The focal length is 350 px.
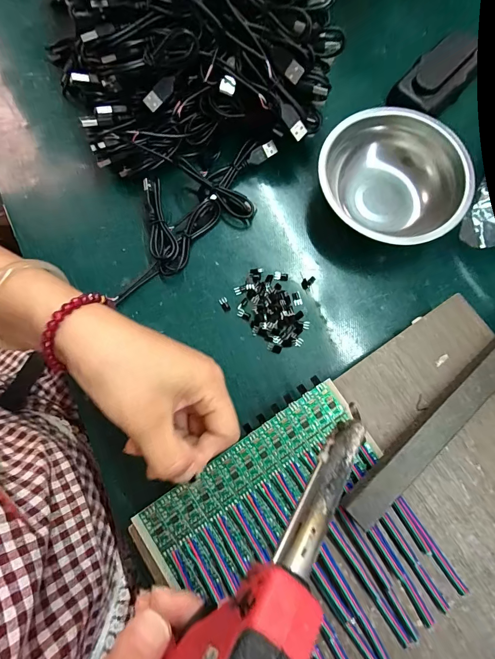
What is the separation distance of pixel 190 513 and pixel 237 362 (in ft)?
0.38

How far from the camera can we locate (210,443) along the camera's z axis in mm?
214

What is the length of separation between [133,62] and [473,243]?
1.028 feet

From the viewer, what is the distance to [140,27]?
0.880 ft

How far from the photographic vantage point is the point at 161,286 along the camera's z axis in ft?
1.00

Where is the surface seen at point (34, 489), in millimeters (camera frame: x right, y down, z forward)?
(-145, 109, 237)

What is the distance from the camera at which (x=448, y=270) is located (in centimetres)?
31.5

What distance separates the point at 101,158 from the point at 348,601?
1.279 feet

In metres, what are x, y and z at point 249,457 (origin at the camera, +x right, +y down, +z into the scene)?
(0.002, 0.089, 0.242)

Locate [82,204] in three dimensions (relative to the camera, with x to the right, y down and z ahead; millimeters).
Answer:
(-153, -116, 324)

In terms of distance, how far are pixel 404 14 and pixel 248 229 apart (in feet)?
1.15

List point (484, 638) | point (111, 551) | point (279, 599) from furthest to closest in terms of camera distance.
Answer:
point (111, 551) → point (484, 638) → point (279, 599)

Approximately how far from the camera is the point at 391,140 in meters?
0.31

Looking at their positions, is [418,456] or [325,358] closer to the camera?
[418,456]

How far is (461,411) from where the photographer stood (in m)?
0.24

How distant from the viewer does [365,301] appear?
0.31 meters

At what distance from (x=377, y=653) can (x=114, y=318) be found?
0.26m

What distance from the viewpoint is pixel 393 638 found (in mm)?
221

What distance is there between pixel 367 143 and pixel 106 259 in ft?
0.85

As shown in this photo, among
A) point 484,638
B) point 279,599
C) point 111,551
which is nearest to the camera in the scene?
point 279,599

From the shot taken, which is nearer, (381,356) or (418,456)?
(418,456)

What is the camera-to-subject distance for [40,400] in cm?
37.3

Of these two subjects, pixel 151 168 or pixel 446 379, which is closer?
pixel 446 379
